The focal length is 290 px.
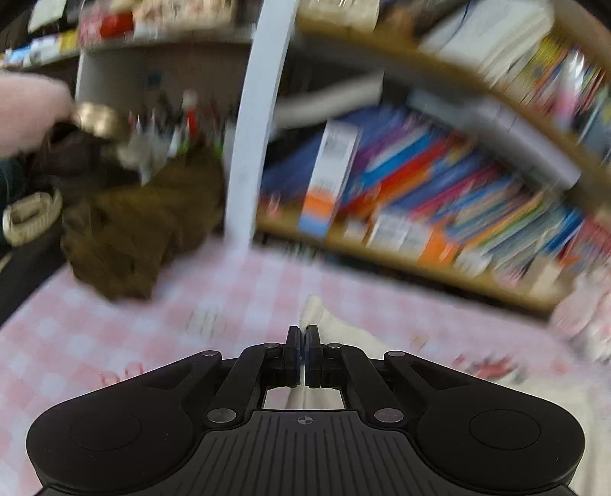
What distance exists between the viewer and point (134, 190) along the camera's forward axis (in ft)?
0.895

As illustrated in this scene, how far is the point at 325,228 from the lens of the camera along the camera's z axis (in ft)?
1.303

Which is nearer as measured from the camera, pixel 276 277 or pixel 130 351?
pixel 130 351

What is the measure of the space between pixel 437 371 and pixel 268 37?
1.179 feet

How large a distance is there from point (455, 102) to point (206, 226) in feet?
1.263

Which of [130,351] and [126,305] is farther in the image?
[126,305]

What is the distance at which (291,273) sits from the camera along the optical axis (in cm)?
37.6

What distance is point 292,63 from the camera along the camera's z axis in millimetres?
382

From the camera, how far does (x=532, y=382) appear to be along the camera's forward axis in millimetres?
262

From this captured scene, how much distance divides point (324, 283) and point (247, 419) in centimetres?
31.5

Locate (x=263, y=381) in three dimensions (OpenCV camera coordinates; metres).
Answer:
(-0.014, 0.040, 0.089)

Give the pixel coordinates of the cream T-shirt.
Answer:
[328,321]

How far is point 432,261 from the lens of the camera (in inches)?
16.51

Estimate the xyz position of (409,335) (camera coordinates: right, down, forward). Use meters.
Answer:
(0.125, 0.088, 0.323)

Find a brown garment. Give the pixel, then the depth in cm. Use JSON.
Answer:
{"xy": [145, 233], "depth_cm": 25.7}

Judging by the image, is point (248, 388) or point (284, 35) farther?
point (284, 35)

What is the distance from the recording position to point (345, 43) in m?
0.313

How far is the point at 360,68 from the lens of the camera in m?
0.367

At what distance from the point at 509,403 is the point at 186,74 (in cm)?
75.4
